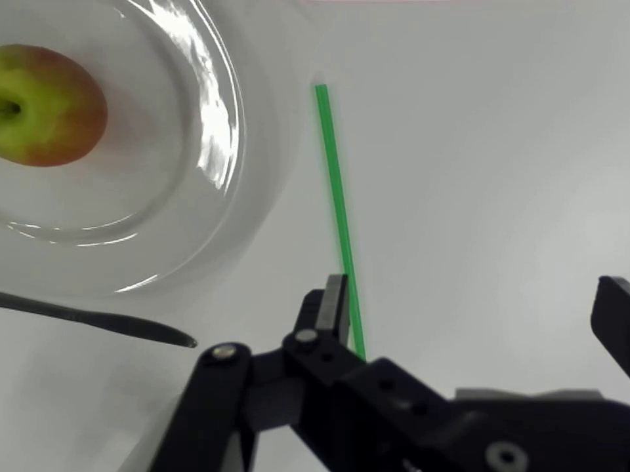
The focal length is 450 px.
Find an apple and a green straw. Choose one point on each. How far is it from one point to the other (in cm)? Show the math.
Apple: at (35, 96), depth ≈ 23.7 cm
Green straw: at (321, 89), depth ≈ 32.0 cm
Offset in the image plane ≈ 14.3 cm
Depth offset = 32.0 - 23.7 = 8.3 cm
Distance = sqrt(offset in the image plane^2 + depth offset^2) = sqrt(14.3^2 + 8.3^2) = 16.5 cm
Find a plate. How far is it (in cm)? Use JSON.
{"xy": [88, 227], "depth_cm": 32.3}
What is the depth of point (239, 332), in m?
0.37
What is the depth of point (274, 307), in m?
0.37
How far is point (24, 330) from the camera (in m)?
0.35
